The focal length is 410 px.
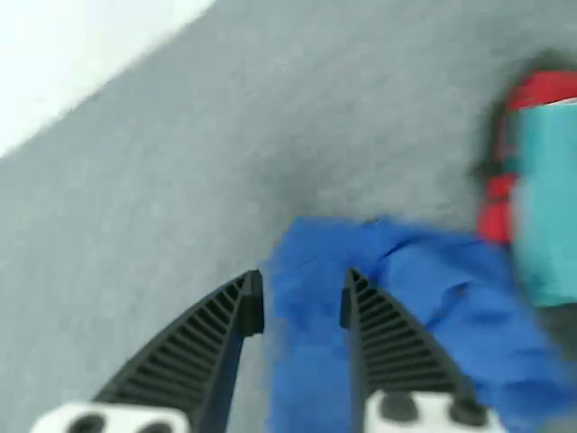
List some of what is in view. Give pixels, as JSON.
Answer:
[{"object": "blue shirt", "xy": [406, 298]}]

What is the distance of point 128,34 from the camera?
0.41 m

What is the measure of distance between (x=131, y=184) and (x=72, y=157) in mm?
71

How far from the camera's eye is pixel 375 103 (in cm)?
39.2

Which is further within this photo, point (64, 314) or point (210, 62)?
point (210, 62)

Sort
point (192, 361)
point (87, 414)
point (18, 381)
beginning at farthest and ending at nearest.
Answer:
point (18, 381), point (192, 361), point (87, 414)

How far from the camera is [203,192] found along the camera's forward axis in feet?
1.23

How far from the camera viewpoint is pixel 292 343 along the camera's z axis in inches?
12.69

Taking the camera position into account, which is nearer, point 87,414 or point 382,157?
point 87,414

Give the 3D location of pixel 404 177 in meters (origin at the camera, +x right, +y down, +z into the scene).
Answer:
(0.104, -0.036, 0.363)

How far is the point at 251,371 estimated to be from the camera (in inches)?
12.58

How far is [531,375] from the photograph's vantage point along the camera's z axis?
0.27 m

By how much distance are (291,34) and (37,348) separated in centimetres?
37.9

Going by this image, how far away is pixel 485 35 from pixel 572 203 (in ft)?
0.71

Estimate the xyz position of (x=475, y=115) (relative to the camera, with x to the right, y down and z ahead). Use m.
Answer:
(0.174, -0.094, 0.376)

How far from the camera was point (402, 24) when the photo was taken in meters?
0.42

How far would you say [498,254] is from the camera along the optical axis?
12.32 inches

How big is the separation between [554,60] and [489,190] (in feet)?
0.51
